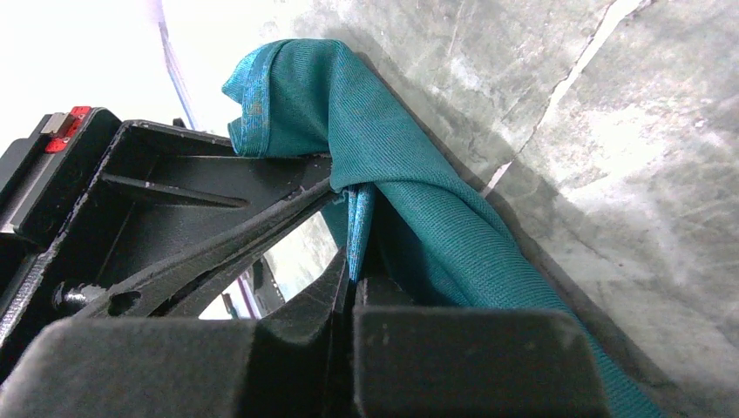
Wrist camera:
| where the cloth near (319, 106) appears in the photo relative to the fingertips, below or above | above |
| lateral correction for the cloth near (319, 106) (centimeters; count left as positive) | +1.3 |
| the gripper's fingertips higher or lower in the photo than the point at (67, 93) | lower |
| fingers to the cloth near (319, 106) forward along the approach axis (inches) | 0.9 |
